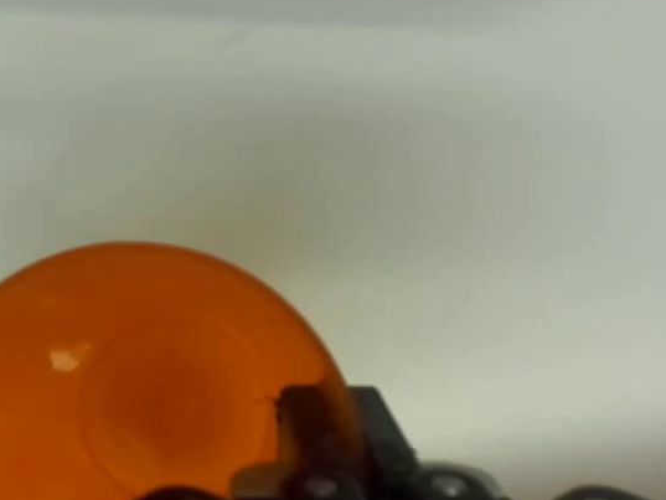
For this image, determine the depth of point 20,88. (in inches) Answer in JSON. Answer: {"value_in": 8.7}
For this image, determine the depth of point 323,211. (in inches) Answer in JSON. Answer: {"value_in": 9.3}
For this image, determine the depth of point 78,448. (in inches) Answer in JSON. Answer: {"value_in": 6.4}
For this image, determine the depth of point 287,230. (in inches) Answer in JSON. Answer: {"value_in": 9.3}
